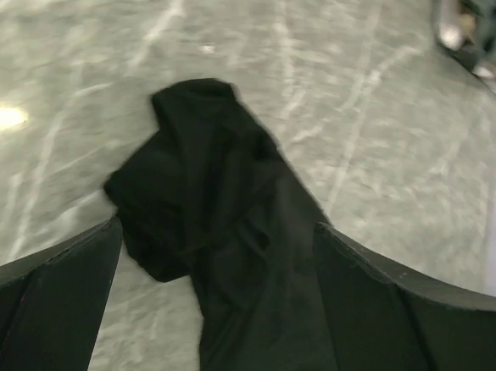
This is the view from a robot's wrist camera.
[request] What's the approach-axis offset to the black cloth located at <304, 312> from the fingertips?
[1] 0.218 m
[2] 0.104 m
[3] 0.049 m
[reply] [3]
[request] What is the lateral distance, with direction, from the gripper tips to the black cloth located at <304, 312>?
[1] left: 0.090 m
[2] right: 0.090 m
[reply] [2]
